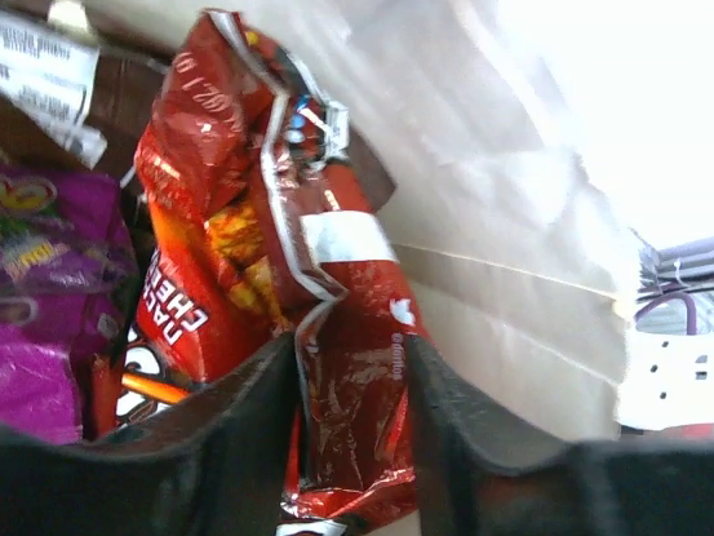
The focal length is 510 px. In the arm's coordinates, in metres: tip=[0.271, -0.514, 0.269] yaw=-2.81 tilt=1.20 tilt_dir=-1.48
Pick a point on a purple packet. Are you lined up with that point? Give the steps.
Purple packet: pixel (26, 295)
Spot straight below the gripper: (377, 347)
Error right in the image: about -0.098 m
Error up in the image: about 0.025 m
Image right, in the arm's axes = (cos(yaw), sin(yaw)) = (cos(-2.81), sin(-2.81)) = (-0.946, -0.326)
Image up, in the arm's axes = (-sin(yaw), cos(yaw)) = (0.326, -0.946)
Move = error right * image right + error up * image up = -0.098 * (-0.946, -0.326) + 0.025 * (0.326, -0.946) = (0.101, 0.008) m
Target = tip + move = (0.271, -0.514) + (0.101, 0.008) = (0.372, -0.506) m
Length of the move = sqrt(0.101^2 + 0.008^2) = 0.101 m
Lined up (within 0.02 m)? 0.101 >= 0.02, so no
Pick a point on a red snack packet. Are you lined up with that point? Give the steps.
Red snack packet: pixel (337, 306)
Spot straight below the gripper: (377, 347)
Error right in the image: about -0.016 m
Error up in the image: about 0.010 m
Image right, in the arm's axes = (cos(yaw), sin(yaw)) = (cos(-2.81), sin(-2.81)) = (-0.946, -0.326)
Image up, in the arm's axes = (-sin(yaw), cos(yaw)) = (0.326, -0.946)
Move = error right * image right + error up * image up = -0.016 * (-0.946, -0.326) + 0.010 * (0.326, -0.946) = (0.018, -0.004) m
Target = tip + move = (0.271, -0.514) + (0.018, -0.004) = (0.289, -0.518) m
Length of the move = sqrt(0.018^2 + (-0.004)^2) = 0.018 m
Lined up (within 0.02 m)? 0.018 < 0.02, so yes
